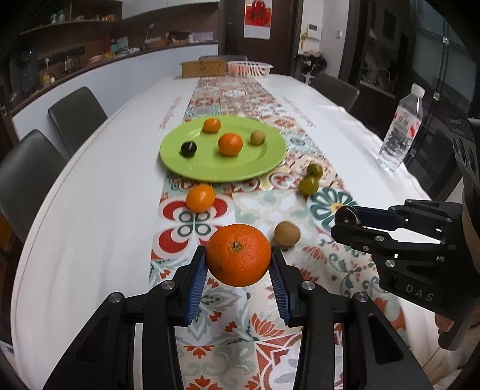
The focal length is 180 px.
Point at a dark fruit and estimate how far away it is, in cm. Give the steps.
Pixel: (187, 149)
Edges: (185, 157), (192, 140)
Span in the image = √((192 - 185)² + (157 - 140)²) = 18 px
Actual span ≈ 3.0 cm
Depth = focal length · actual span / span in the image = 180 · 3.0 / 18 = 30.0 cm
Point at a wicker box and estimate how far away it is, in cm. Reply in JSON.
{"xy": [202, 67], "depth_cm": 80.9}
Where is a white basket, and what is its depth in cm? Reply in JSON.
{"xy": [250, 69], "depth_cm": 81.5}
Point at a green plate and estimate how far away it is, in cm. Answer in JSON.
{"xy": [255, 167], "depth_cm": 26.5}
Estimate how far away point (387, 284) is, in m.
0.07
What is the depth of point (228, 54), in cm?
175.6
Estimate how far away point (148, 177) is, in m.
0.27
